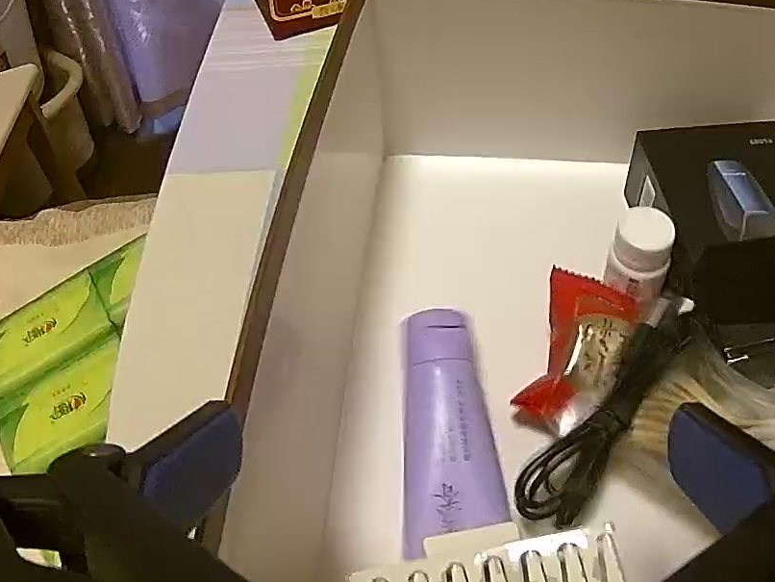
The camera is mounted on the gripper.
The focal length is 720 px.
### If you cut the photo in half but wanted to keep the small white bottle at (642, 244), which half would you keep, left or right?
right

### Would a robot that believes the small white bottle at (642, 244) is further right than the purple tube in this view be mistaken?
no

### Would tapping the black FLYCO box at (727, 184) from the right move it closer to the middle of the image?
yes

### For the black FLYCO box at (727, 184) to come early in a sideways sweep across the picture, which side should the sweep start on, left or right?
right

